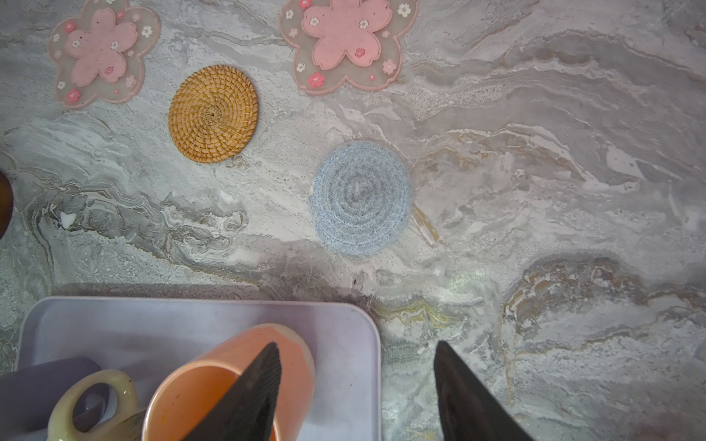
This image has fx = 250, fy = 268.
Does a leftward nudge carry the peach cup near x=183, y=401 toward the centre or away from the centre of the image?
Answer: away from the centre
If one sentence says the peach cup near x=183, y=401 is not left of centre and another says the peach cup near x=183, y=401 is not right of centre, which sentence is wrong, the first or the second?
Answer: the first
